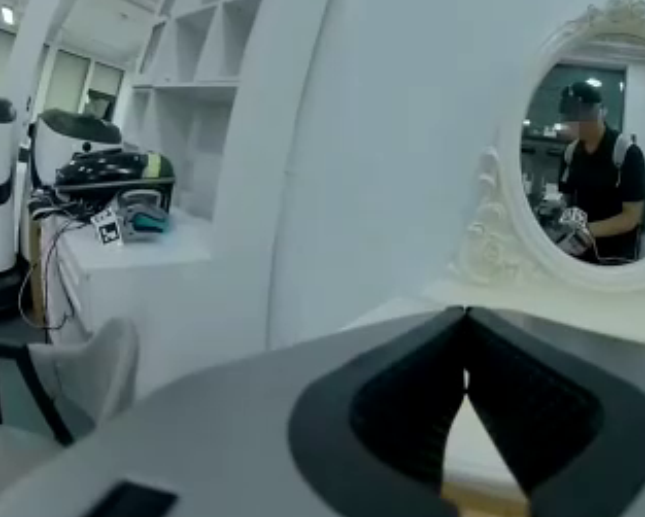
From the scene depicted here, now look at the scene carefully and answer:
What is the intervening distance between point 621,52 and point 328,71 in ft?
2.933

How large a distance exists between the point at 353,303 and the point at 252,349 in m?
0.461

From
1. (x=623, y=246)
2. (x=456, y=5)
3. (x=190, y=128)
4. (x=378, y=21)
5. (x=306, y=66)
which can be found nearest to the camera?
(x=623, y=246)

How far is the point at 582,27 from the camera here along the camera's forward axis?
0.384 metres

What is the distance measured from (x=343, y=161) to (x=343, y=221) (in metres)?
0.181

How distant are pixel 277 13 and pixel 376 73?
37.6 cm

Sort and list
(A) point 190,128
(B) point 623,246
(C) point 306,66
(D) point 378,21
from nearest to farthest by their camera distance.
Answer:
1. (B) point 623,246
2. (D) point 378,21
3. (C) point 306,66
4. (A) point 190,128

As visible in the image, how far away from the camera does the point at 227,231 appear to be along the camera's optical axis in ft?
3.312

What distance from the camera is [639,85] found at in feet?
1.207

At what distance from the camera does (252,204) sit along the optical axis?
1.042 meters

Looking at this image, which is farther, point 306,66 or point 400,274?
point 306,66

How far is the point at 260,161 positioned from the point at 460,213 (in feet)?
2.097

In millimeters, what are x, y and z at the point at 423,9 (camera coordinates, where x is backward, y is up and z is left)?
(-685, 718, -239)

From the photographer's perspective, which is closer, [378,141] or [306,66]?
[378,141]

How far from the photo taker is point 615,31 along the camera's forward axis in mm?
346

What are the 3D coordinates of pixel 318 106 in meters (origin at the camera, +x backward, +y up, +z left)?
(-0.981, 0.489, 0.040)

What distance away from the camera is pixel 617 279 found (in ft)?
1.567

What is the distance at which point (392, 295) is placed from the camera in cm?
88.7

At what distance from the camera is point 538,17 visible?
47.3 cm

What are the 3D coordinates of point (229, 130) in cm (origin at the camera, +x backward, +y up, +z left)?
(-89.2, 34.2, 28.2)

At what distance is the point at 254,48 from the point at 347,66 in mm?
293

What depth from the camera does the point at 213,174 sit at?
4.773 ft
